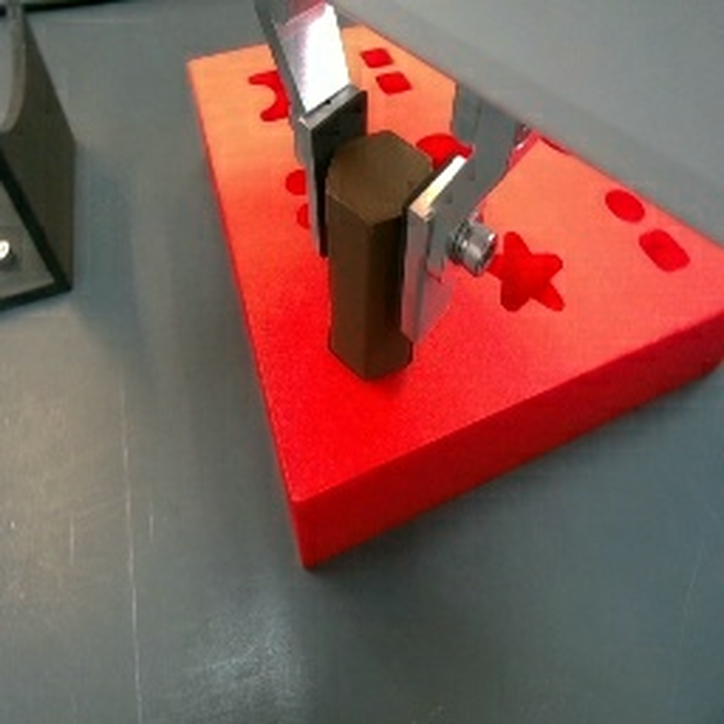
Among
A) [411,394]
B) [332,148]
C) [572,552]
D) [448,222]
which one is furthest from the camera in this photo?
[572,552]

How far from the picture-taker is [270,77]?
0.259 metres

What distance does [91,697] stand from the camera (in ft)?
0.505

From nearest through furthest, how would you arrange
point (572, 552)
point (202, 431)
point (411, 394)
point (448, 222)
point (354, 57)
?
point (448, 222) < point (411, 394) < point (572, 552) < point (202, 431) < point (354, 57)

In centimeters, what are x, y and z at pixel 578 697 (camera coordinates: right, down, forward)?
(8.2, 9.2, 15.9)

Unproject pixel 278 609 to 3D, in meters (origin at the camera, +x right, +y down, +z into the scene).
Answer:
(-0.029, 0.072, 0.170)

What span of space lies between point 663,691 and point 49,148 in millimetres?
352

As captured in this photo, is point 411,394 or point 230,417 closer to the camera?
point 411,394

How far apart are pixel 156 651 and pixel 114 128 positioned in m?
0.276

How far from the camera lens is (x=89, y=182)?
28.7 cm

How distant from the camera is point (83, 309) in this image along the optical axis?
0.775 feet

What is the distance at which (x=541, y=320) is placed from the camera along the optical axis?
0.578ft

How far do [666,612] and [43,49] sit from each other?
505mm

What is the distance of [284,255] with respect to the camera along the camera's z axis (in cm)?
18.9

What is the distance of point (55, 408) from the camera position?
0.681 feet

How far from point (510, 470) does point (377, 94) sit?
0.561 feet

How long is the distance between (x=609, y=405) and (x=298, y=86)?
169mm

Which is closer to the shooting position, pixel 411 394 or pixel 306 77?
pixel 306 77

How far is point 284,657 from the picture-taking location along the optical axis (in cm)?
16.2

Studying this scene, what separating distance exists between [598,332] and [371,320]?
0.321 feet

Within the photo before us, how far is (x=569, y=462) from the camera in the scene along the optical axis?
0.203 meters

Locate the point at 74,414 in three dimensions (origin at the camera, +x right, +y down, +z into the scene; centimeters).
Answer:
(-13.2, 1.9, 20.7)

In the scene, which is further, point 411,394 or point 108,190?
point 108,190
